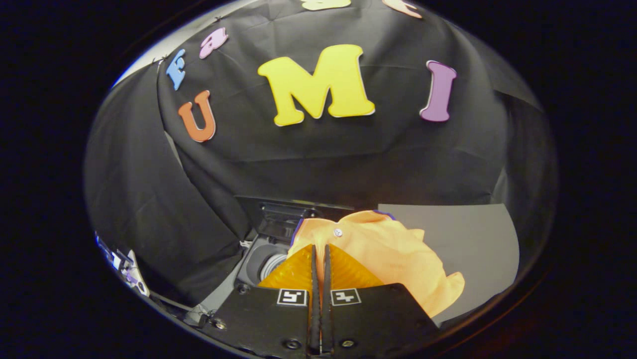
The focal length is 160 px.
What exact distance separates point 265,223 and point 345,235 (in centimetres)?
37.1

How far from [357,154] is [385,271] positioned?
21.33 inches

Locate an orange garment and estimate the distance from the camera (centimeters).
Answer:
[393,254], 12.3 centimeters

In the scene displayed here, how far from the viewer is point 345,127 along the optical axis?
0.54 meters

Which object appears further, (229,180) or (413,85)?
(229,180)

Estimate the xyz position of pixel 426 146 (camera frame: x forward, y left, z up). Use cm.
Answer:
(52.3, -41.0, 15.9)

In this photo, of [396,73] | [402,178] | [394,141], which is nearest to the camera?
[396,73]

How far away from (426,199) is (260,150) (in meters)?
0.85

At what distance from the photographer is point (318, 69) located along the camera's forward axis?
392 millimetres

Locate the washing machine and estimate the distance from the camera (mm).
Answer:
(271, 224), 446 mm

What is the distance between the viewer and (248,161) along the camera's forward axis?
28.59 inches

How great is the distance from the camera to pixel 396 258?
0.12m

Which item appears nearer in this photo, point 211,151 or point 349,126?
point 349,126

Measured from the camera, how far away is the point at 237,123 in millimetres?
590

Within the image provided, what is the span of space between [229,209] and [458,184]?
4.806ft

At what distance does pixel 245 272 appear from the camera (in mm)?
413

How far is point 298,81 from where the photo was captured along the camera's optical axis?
16.85 inches

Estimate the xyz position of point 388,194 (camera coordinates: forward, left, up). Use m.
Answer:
(0.717, -0.310, -0.072)

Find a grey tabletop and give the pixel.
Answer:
(463, 234)

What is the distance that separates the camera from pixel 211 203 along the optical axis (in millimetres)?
945
